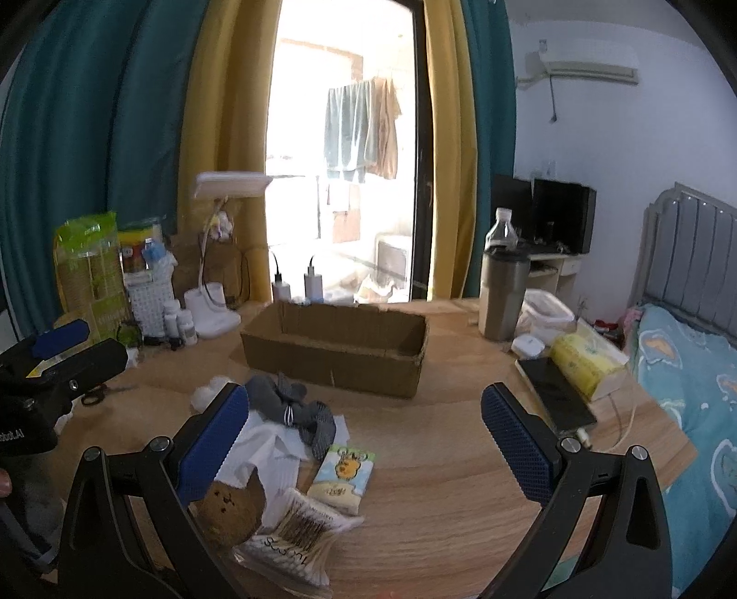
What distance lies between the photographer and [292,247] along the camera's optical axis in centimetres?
231.8

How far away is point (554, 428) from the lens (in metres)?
0.260

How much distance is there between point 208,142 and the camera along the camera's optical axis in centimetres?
53.8

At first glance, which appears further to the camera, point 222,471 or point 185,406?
point 185,406

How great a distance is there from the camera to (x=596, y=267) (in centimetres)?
150.5

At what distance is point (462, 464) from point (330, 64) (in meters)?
2.329

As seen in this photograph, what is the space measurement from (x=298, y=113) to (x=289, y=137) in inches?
7.44

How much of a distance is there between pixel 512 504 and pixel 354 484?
15.4 cm

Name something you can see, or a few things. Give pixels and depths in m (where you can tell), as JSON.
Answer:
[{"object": "steel tumbler", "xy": [501, 295], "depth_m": 0.436}, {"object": "bed", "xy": [691, 368]}, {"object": "white fluffy ball", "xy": [207, 393]}, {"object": "brown plush", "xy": [228, 507], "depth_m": 0.170}, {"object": "small tissue pack", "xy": [343, 472], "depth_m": 0.222}, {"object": "empty cardboard box", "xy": [336, 349], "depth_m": 0.341}]

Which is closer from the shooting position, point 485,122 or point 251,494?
point 251,494

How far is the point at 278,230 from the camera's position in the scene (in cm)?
220.6

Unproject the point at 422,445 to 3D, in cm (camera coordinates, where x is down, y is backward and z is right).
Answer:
(15.7, -27.8, 6.4)

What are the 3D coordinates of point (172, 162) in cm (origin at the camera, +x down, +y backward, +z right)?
(-37.4, -56.9, -51.7)

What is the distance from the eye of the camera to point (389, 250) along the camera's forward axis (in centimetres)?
237.2

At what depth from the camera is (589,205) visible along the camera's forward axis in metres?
1.294

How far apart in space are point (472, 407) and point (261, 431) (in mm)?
253

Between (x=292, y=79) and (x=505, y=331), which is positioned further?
(x=292, y=79)

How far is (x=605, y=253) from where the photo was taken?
1.437 metres
